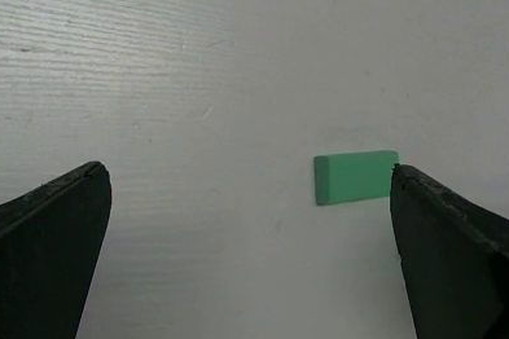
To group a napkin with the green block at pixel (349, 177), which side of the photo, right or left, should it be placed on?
Right.
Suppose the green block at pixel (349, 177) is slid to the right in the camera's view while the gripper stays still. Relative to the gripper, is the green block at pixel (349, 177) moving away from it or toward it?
Away from it.
